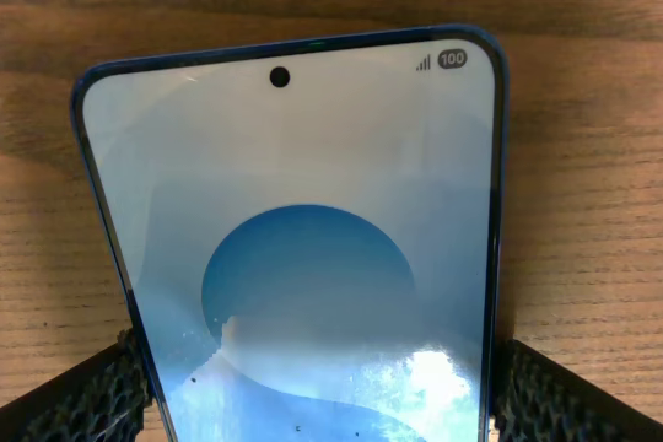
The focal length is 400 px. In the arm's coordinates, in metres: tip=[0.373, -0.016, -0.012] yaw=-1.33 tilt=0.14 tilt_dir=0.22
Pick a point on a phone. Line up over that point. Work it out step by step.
Phone: at (294, 158)
Going straight down, the gripper lands at: (320, 362)
Offset right in the image: about -0.005 m
Offset up in the image: about 0.050 m
Image right, in the arm's axes = (cos(yaw), sin(yaw)) = (cos(-1.33), sin(-1.33)) = (0.238, -0.971)
Image up, in the arm's axes = (-sin(yaw), cos(yaw)) = (0.971, 0.238)
Move = offset right * image right + offset up * image up = -0.005 * (0.238, -0.971) + 0.050 * (0.971, 0.238) = (0.047, 0.017) m
New position = tip + move = (0.373, -0.016) + (0.047, 0.017) = (0.420, 0.001) m
Length of the move = sqrt(0.047^2 + 0.017^2) = 0.050 m
Already lined up (within 0.02 m)? 0.050 >= 0.02, so no
